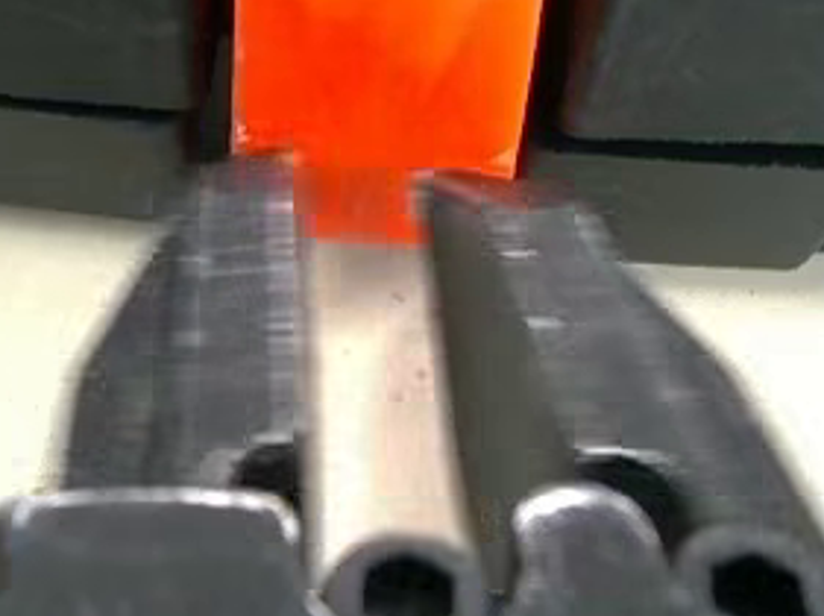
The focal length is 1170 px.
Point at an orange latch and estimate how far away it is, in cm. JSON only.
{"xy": [382, 48], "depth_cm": 10.1}
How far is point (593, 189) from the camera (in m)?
0.121
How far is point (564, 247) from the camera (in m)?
0.085
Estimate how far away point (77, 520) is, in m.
0.060
